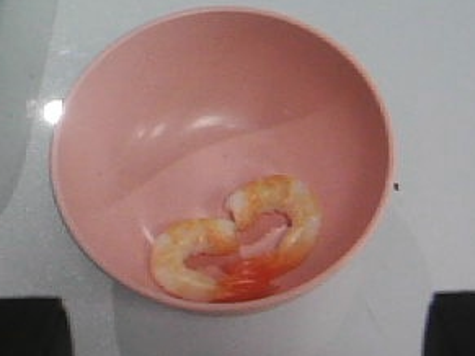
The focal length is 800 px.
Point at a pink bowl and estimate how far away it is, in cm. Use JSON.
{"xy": [214, 98], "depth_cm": 36.8}
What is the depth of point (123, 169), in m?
0.35
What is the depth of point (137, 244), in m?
0.34
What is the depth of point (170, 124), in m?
0.36
